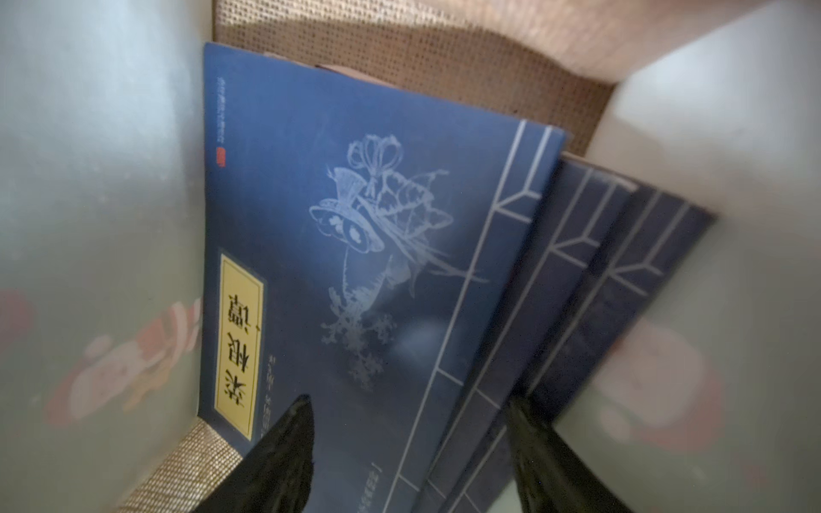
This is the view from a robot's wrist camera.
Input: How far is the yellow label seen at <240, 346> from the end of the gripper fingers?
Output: Roughly 10.2 centimetres
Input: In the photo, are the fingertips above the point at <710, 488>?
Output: Yes
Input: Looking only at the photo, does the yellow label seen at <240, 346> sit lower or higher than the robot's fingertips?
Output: Higher
